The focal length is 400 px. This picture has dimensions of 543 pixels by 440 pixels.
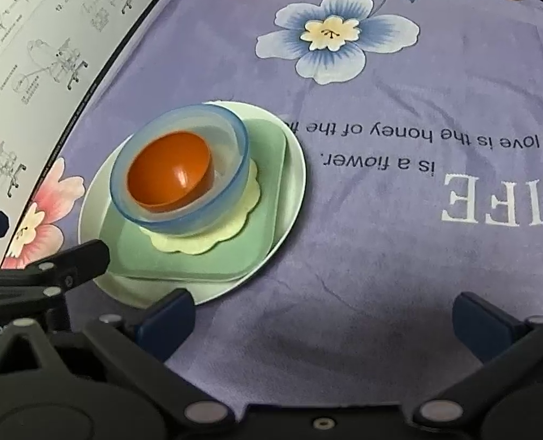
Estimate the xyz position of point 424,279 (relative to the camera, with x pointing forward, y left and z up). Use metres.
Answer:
(0.234, -0.094, -0.038)

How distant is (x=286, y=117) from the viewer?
0.333 metres

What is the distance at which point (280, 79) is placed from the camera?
1.184ft

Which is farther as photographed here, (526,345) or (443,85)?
(443,85)

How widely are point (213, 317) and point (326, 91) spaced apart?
0.214 meters

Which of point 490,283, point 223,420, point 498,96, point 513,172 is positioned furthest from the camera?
point 498,96

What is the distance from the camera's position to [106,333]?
84mm

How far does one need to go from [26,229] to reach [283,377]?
30.0 centimetres

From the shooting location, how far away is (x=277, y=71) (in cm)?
36.9

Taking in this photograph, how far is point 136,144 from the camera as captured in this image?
28.5 centimetres

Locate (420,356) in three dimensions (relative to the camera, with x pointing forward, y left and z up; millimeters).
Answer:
(210, -84, -81)

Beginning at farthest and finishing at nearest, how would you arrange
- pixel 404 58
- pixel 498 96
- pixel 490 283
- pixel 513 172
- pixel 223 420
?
pixel 404 58
pixel 498 96
pixel 513 172
pixel 490 283
pixel 223 420

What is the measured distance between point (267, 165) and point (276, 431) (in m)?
0.253

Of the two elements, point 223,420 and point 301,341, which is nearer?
point 223,420

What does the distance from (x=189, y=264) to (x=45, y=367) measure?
0.207 m

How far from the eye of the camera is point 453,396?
5.7 centimetres

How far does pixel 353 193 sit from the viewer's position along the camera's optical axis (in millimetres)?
278

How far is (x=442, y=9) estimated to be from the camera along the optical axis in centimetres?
37.4

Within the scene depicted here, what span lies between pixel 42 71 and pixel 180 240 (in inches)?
12.69

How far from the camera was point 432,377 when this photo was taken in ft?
0.664

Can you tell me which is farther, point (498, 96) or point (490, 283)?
point (498, 96)

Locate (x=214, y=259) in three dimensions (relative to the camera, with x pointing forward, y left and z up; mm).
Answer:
(269, 39, -27)

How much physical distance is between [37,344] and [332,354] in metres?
0.183
